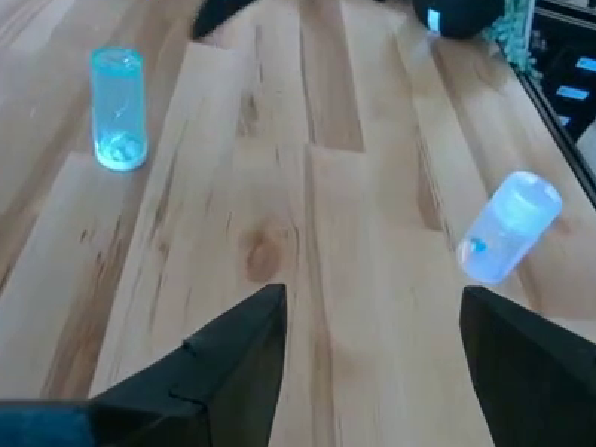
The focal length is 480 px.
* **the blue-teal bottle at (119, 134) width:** 1.0 inches
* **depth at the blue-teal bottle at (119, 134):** 9.8 inches
